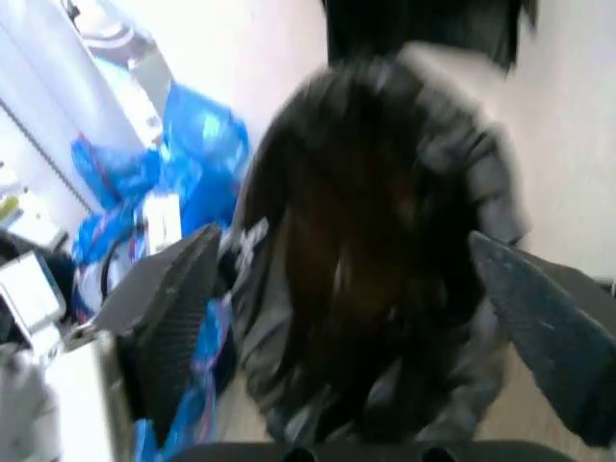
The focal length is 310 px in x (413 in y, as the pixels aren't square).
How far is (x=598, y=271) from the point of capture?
1.444 feet

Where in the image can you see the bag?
[366,250]

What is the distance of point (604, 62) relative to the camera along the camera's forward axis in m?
0.33

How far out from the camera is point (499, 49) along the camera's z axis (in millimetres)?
368
